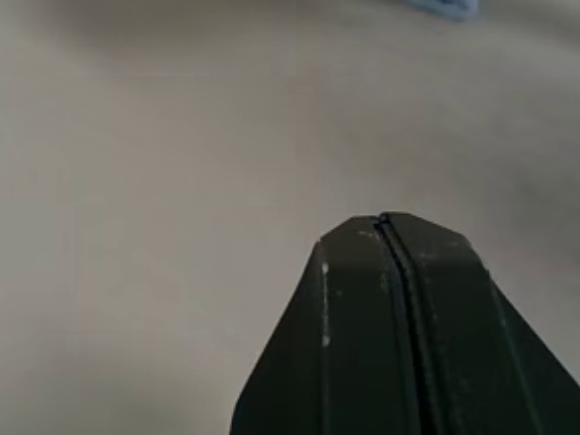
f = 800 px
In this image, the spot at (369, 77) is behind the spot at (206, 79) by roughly 4 centimeters.
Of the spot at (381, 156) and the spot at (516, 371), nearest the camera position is the spot at (516, 371).
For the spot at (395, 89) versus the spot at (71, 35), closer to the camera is the spot at (71, 35).
